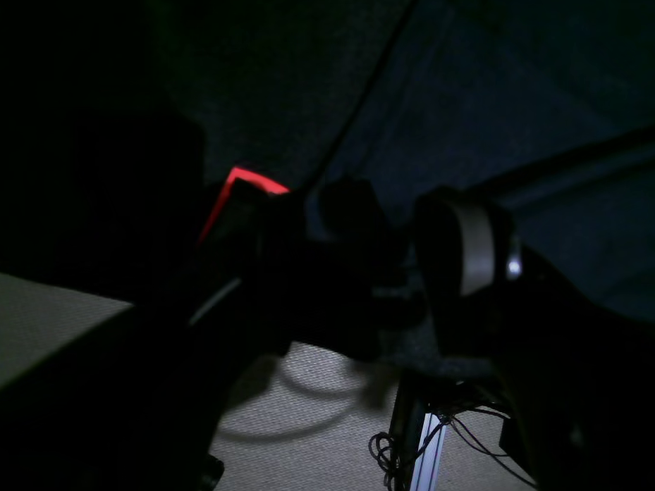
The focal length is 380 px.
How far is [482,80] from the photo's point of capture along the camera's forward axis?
0.176 meters

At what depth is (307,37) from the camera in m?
0.167

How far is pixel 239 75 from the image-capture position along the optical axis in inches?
6.63

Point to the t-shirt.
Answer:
(553, 132)

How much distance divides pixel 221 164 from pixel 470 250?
0.123 m

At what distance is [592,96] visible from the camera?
0.183 m

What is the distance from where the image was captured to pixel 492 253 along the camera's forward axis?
0.078 meters

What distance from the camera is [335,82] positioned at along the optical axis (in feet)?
0.557

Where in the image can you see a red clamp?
(242,173)

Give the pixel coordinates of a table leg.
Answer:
(425,471)

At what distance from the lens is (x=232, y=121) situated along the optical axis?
0.558 ft

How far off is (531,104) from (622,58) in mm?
64

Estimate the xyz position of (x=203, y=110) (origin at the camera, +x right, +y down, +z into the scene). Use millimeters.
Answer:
(-51, -57, 170)

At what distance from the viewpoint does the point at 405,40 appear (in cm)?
16.9

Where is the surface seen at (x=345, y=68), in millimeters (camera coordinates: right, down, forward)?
(8, -78, 169)

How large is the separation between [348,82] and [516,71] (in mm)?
84
